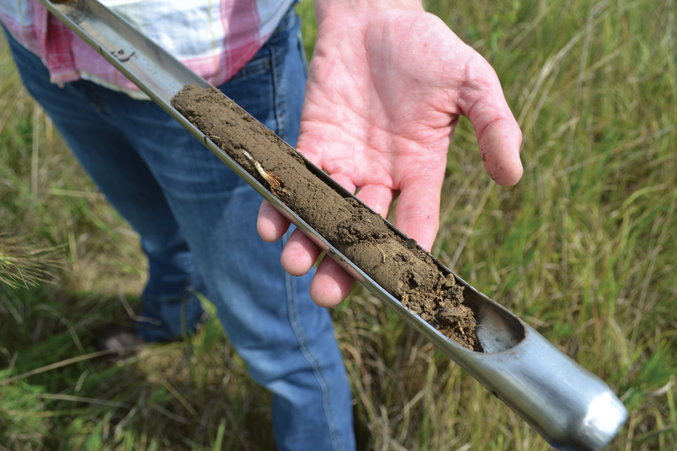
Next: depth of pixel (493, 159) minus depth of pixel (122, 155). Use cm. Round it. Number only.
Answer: -10
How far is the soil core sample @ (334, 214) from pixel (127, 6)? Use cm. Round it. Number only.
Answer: 14
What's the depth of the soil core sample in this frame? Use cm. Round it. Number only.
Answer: 25
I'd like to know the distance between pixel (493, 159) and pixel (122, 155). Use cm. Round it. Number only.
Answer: 23
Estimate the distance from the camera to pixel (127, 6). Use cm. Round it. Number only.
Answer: 27
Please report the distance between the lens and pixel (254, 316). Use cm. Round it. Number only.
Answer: 32
